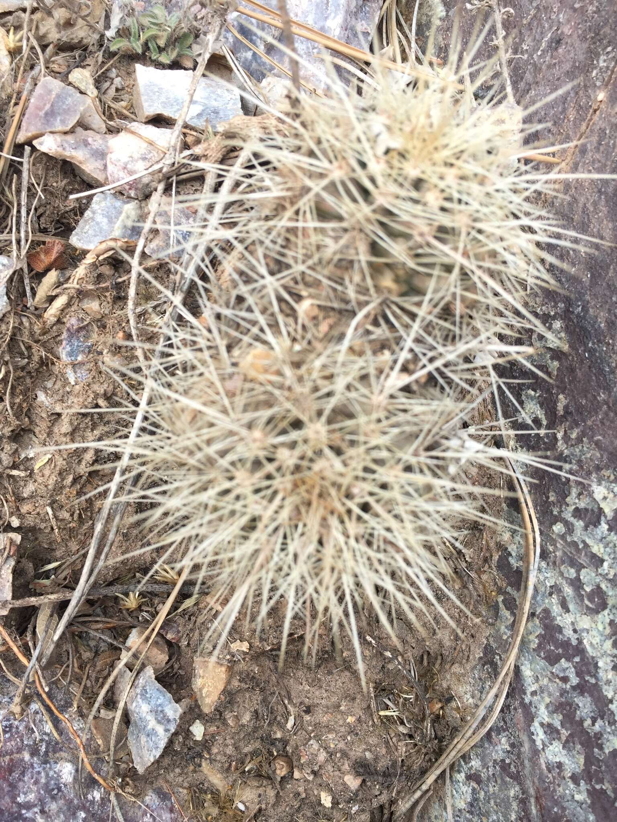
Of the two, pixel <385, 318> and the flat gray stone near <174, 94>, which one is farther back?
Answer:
The flat gray stone near <174, 94>, it's more distant.
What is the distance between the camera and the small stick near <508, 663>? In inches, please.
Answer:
9.4 in.
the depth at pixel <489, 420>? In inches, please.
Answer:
Looks like 9.9 in.
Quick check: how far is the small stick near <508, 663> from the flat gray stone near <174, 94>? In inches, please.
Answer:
Around 7.0 in.
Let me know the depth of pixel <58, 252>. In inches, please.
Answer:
Close to 9.6 in.
